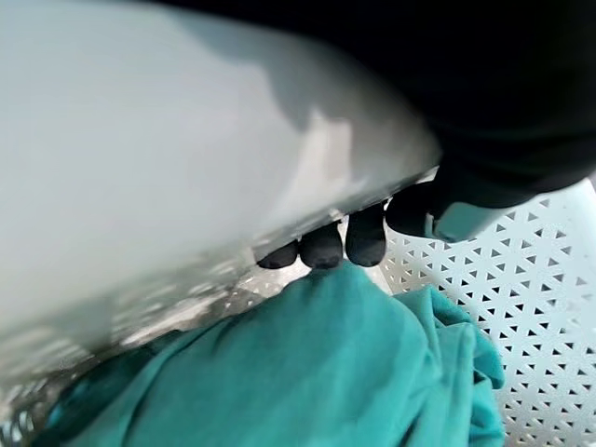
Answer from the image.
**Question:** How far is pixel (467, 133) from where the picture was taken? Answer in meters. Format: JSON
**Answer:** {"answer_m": 0.06}

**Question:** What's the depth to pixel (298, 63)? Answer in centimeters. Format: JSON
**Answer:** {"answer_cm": 6}

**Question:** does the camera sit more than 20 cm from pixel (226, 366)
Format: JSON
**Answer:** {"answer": false}

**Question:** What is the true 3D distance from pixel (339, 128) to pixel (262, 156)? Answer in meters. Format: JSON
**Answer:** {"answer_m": 0.02}

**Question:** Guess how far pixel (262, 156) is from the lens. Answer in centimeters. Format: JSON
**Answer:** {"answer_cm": 6}

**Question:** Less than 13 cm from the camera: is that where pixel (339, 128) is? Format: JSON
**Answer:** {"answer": true}

